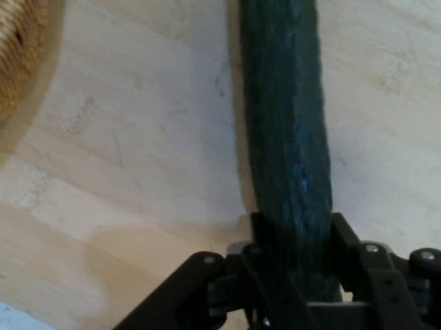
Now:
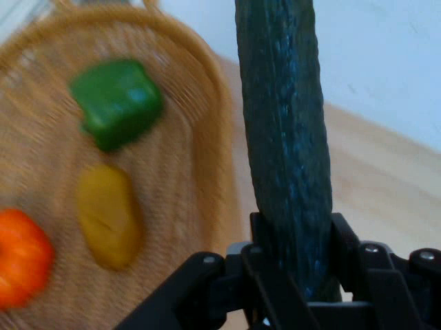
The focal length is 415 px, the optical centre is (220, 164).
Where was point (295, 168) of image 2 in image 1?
moved
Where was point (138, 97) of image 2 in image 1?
out of view
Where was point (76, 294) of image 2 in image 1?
out of view
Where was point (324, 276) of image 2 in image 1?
moved
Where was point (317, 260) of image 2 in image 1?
moved
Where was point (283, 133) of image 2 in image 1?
moved
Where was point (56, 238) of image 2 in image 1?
out of view
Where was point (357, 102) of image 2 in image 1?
out of view
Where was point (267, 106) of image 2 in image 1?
moved
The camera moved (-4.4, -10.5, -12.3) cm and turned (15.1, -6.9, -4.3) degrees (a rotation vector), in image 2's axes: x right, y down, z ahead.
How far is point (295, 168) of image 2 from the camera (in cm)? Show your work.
Same point in image 1: it moved, so can't triangulate
Depth ≈ 14.7 cm
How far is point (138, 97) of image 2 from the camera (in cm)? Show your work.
Same point in image 1: out of view, so can't triangulate
Depth ≈ 39.1 cm
